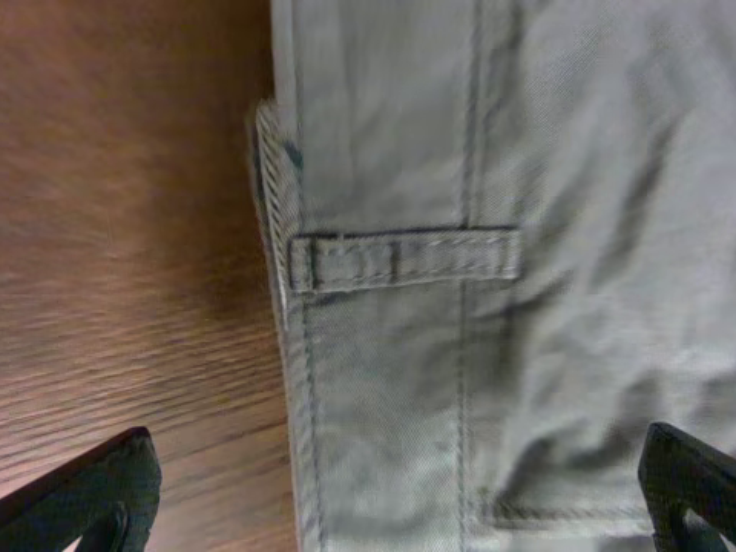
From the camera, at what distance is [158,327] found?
0.126 metres

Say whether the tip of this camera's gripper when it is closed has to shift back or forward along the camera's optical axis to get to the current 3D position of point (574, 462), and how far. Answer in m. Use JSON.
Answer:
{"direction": "forward", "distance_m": 0.019}

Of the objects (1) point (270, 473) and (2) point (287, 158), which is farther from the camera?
(1) point (270, 473)

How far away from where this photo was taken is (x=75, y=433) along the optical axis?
0.412 feet

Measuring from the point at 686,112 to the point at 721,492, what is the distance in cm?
8.6

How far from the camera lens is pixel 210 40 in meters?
0.119

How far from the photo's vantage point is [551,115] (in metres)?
0.099

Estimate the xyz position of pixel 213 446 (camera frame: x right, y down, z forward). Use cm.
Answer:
(-4.0, 4.5, 13.3)

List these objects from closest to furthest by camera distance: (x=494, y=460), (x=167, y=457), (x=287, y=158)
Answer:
(x=287, y=158), (x=494, y=460), (x=167, y=457)

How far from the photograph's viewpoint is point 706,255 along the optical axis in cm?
12.2

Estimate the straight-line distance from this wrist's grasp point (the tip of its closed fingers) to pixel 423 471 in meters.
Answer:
0.015

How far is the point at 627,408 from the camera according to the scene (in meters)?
0.119

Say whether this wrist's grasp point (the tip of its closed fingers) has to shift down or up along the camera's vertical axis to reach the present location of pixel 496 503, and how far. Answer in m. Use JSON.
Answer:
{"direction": "down", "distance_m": 0.018}

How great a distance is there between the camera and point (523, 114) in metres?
0.097

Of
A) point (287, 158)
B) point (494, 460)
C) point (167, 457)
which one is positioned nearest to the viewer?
point (287, 158)

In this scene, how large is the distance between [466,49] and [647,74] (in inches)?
1.90

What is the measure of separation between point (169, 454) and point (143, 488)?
40 millimetres

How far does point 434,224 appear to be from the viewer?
9.7 cm

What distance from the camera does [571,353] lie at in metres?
0.112

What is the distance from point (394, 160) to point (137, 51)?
69mm

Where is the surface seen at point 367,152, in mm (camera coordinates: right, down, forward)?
(0, -22, 89)

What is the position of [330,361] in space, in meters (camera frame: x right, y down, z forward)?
(-0.007, 0.017, 0.099)

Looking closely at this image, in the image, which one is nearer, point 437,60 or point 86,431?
point 437,60

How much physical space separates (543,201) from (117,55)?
0.329 ft

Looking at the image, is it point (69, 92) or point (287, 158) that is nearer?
point (287, 158)

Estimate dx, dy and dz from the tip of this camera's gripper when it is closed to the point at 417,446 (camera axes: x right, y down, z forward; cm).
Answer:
(0.5, 0.2, 1.0)

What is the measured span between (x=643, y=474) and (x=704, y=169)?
0.076 meters
